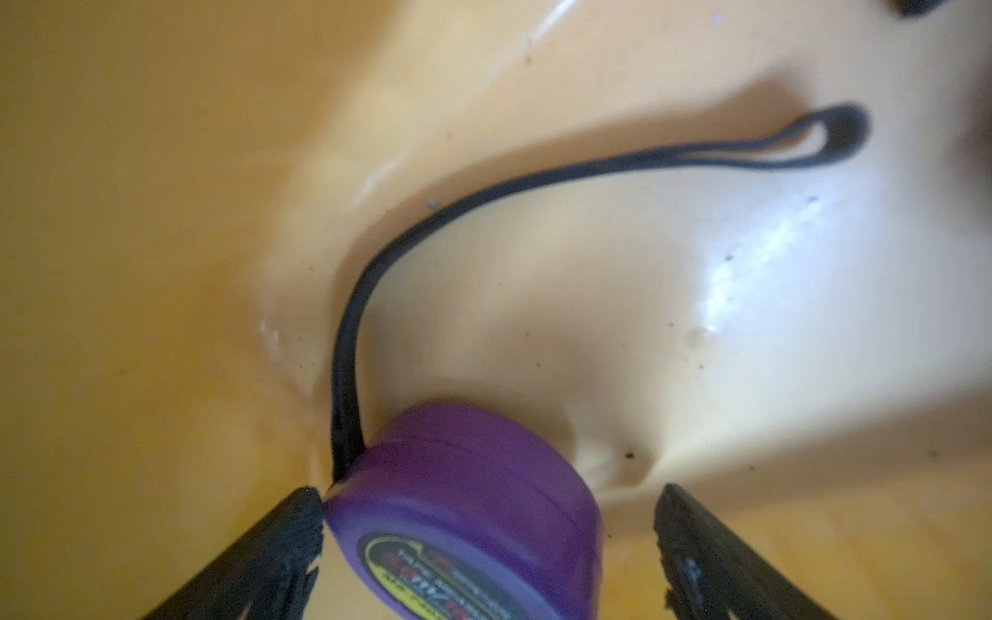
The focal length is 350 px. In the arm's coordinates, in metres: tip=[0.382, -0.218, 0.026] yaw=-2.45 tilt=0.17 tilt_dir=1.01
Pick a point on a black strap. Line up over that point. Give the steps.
Black strap: at (842, 119)
Spot straight below the gripper: (490, 502)
Error right in the image ≈ 0.053 m
Error up in the image ≈ 0.087 m
Image right, in the arm's axes = (cos(yaw), sin(yaw)) = (cos(-2.45), sin(-2.45)) = (-0.770, -0.638)
Image up, in the arm's axes = (-sin(yaw), cos(yaw)) = (0.638, -0.770)
Move = error right × image right + error up × image up = 0.053 × (-0.770, -0.638) + 0.087 × (0.638, -0.770) = (0.015, -0.101) m
New position = tip + move = (0.382, -0.218) + (0.015, -0.101) = (0.397, -0.319) m
Distance to move = √(0.015² + (-0.101)²) = 0.102 m
Lined up before moving (within 0.02 m)? 0.102 ≥ 0.02, so no
